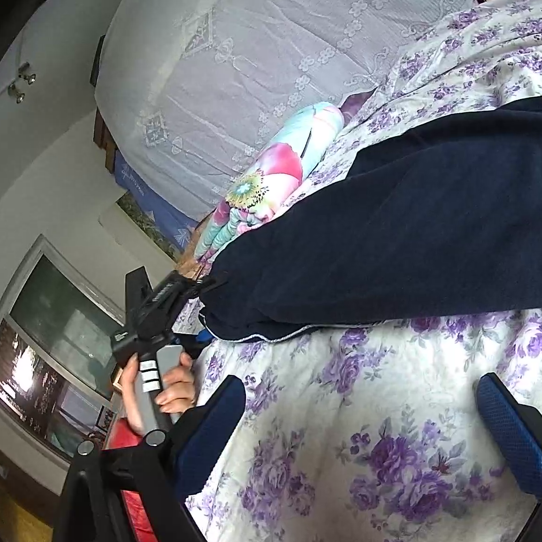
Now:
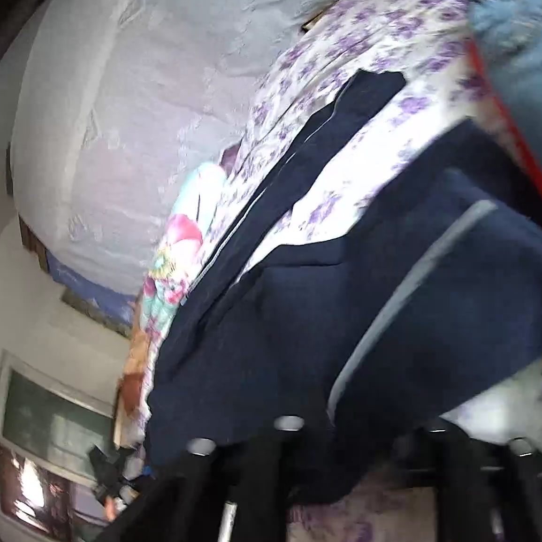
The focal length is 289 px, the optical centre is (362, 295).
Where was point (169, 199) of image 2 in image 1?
[269, 130]
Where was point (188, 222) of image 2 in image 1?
[290, 155]
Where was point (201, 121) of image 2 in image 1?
[332, 57]
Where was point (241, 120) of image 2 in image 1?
[380, 69]
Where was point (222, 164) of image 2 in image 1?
[341, 111]
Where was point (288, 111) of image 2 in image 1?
[451, 72]
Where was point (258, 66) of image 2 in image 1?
[418, 18]
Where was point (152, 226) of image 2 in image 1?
[240, 154]
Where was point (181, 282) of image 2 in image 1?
[263, 217]
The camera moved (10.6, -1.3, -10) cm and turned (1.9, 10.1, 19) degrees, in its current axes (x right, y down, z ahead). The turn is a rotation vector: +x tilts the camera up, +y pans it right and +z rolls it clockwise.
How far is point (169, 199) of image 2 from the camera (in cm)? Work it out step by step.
Match in image 1: (269, 130)
Lens distortion: too large to triangulate
Depth by eye ~ 80.3 cm
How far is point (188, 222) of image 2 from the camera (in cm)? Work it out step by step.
Match in image 1: (290, 155)
Lens distortion: too large to triangulate
Depth by eye ~ 60.9 cm
